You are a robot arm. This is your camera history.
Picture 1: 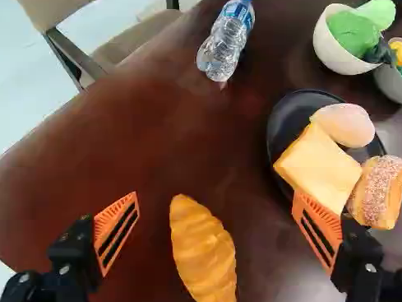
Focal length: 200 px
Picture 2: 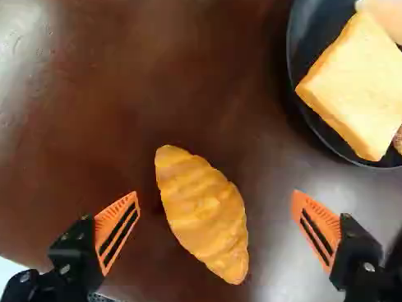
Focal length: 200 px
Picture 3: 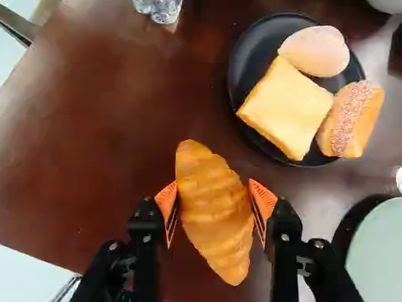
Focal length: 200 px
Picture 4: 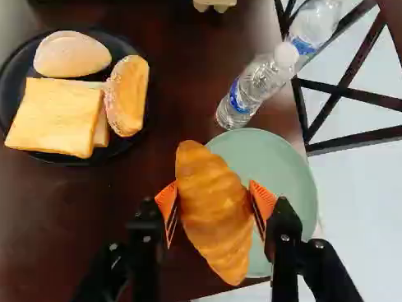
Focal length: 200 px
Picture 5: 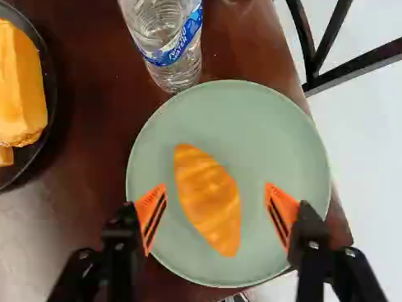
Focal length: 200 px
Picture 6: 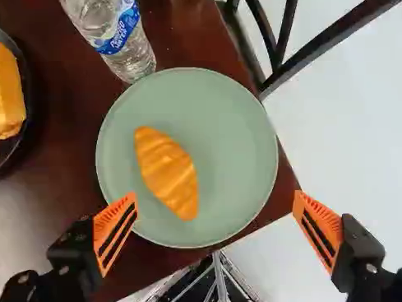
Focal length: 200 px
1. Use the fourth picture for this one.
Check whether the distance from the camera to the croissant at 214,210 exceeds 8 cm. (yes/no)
Yes
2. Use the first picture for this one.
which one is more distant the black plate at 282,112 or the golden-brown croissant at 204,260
The black plate
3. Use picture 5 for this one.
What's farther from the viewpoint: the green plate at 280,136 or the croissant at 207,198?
The green plate
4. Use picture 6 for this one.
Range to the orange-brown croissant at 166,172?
25.4 cm
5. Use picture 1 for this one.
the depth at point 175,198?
23.7 cm
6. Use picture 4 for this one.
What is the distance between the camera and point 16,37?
36.2 cm
